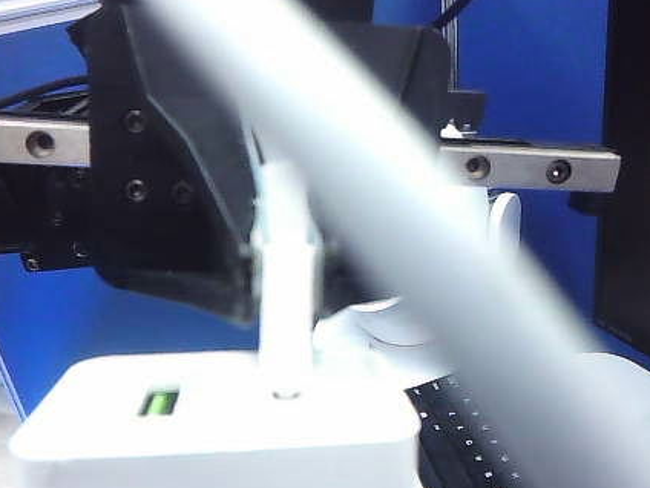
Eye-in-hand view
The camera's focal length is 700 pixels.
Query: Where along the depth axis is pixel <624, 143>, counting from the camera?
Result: Maybe 475 mm.
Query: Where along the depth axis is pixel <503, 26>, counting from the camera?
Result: Maybe 766 mm.
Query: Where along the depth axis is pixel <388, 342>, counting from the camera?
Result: Maybe 781 mm.
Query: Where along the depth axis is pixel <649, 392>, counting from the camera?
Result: Maybe 685 mm.
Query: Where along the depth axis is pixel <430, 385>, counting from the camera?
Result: Maybe 687 mm.
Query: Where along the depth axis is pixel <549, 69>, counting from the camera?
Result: Maybe 722 mm.
